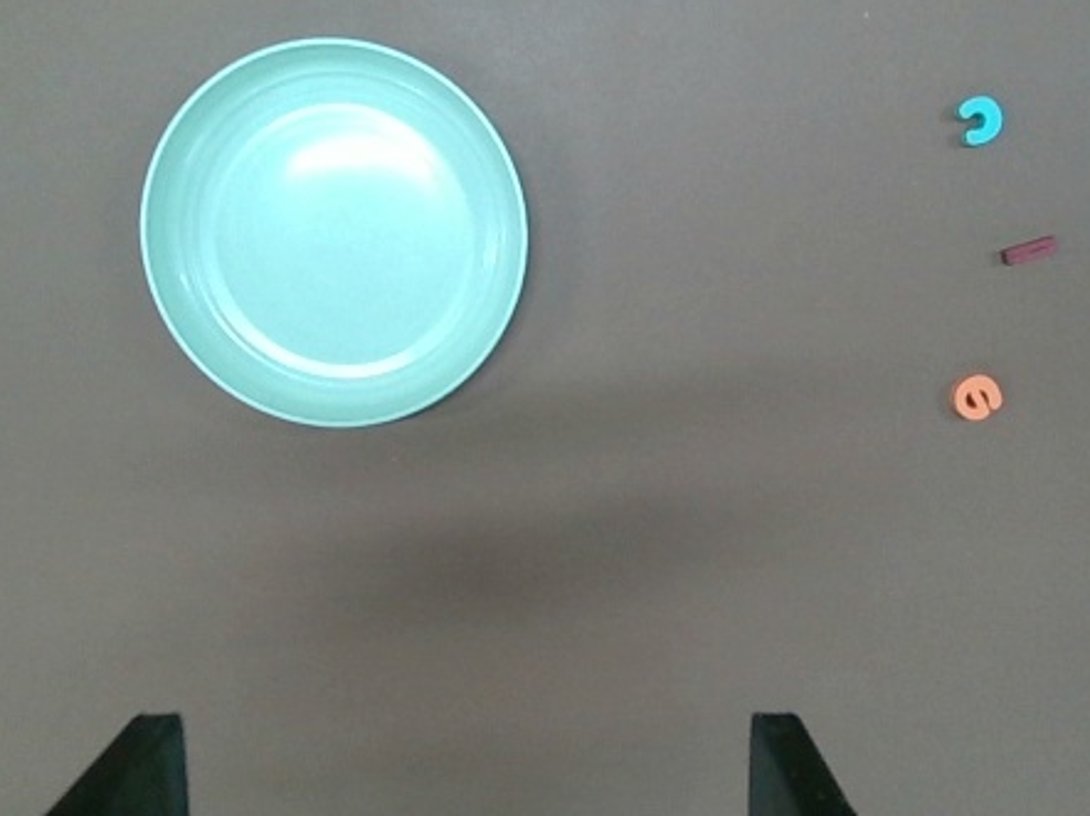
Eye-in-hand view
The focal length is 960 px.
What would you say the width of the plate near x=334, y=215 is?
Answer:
19.5 centimetres.
